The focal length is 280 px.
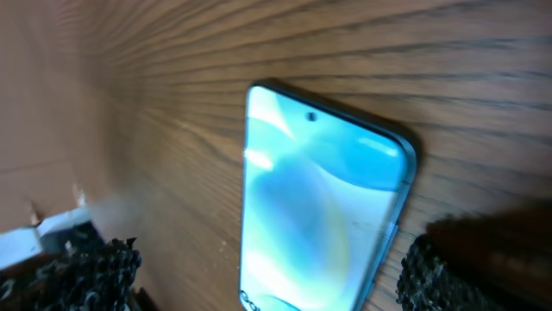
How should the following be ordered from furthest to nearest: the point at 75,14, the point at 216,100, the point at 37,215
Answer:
the point at 37,215
the point at 75,14
the point at 216,100

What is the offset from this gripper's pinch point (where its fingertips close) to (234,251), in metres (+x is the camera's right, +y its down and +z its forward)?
(-0.027, 0.033, 0.102)

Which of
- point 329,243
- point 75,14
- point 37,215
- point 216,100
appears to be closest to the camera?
point 329,243

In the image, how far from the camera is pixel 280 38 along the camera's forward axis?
11.1 centimetres

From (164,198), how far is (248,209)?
157 mm

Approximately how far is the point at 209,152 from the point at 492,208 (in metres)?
0.146

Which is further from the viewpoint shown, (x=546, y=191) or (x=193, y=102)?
(x=193, y=102)

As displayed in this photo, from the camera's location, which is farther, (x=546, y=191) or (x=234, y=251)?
(x=234, y=251)

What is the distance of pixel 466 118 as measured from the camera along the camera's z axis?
0.244 feet

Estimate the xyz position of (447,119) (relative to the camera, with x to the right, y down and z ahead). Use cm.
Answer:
(4.9, -1.0, 7.8)

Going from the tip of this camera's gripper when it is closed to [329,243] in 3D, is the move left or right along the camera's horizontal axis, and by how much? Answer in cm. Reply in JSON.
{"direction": "right", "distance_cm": 2.2}

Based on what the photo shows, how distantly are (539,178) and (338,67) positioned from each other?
0.206 feet

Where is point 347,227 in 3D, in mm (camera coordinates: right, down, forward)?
(27, 26, 101)

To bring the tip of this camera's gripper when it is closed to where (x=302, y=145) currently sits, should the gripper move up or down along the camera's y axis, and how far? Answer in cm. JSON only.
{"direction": "up", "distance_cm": 3.8}

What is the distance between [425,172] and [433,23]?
42 millimetres

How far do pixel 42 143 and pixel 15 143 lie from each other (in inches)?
1.90

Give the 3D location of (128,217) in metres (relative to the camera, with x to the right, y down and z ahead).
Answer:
(-0.215, 0.093, 0.414)

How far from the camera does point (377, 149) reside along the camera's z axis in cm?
8.5

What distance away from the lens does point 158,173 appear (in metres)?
0.261

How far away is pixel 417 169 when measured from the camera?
0.288ft

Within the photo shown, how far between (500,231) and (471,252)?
0.011 metres

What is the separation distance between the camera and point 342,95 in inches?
3.89

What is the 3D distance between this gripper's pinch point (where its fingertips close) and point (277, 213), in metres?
0.035

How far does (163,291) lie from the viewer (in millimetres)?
393

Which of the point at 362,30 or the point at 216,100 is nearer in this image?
the point at 362,30

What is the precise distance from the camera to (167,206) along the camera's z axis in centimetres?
27.0

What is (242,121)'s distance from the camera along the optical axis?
14.5cm
